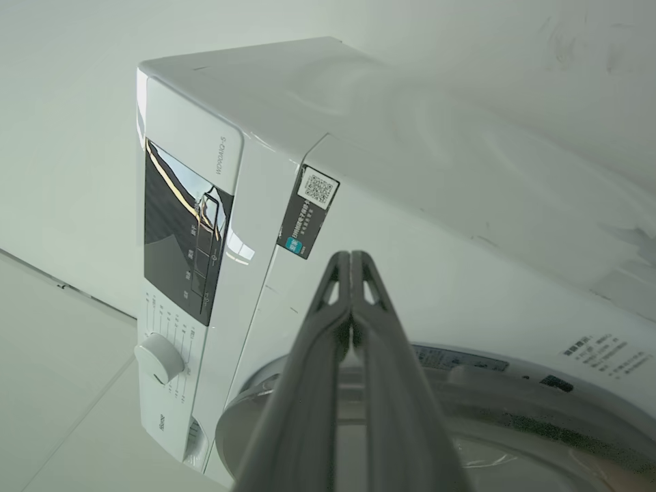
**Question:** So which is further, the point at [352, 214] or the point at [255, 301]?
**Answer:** Of the two, the point at [352, 214] and the point at [255, 301], the farther is the point at [255, 301].

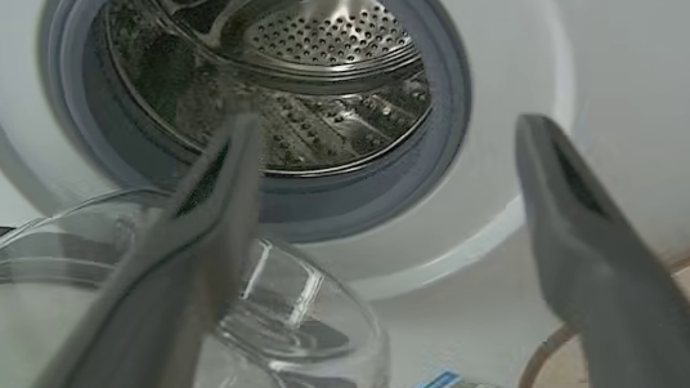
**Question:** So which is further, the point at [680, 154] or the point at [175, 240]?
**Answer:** Of the two, the point at [680, 154] and the point at [175, 240], the farther is the point at [680, 154].

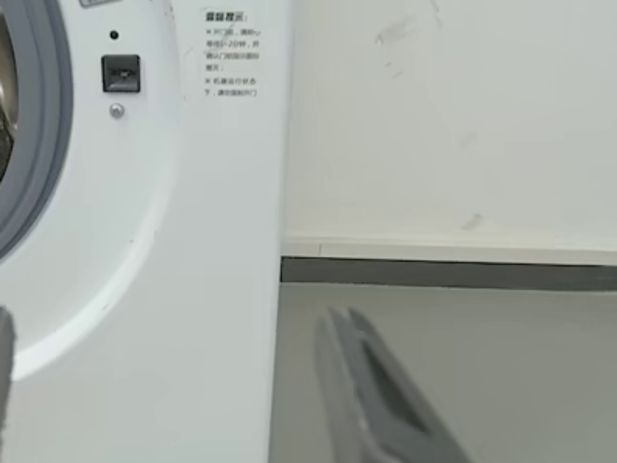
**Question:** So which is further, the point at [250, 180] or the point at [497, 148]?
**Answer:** Of the two, the point at [250, 180] and the point at [497, 148], the farther is the point at [497, 148].

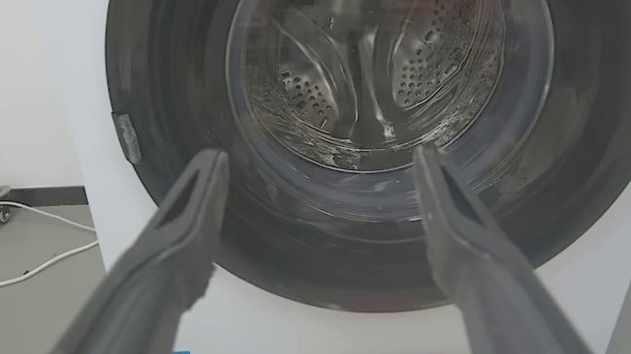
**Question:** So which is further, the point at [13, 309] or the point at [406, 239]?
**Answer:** Of the two, the point at [13, 309] and the point at [406, 239], the farther is the point at [13, 309].

